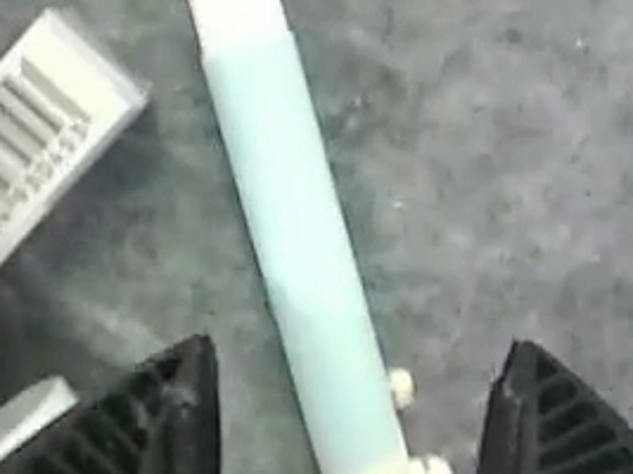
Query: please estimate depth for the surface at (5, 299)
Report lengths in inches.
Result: 5.6 inches.
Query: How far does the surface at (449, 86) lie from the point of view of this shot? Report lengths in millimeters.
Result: 146 millimeters.
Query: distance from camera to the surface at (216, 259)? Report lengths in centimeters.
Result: 14.6 centimeters.
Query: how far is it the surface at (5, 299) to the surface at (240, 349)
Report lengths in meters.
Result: 0.032 meters.
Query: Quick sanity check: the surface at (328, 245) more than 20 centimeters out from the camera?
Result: Nope.
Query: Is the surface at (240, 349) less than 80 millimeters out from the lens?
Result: Nope.
